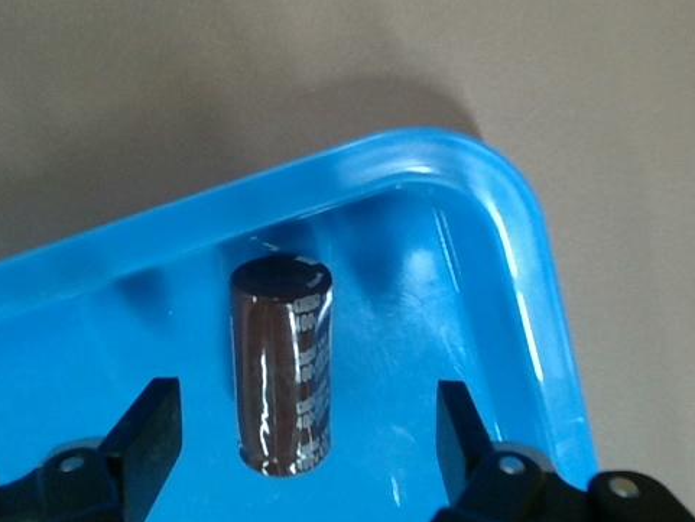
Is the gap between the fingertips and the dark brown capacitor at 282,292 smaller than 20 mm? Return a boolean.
false

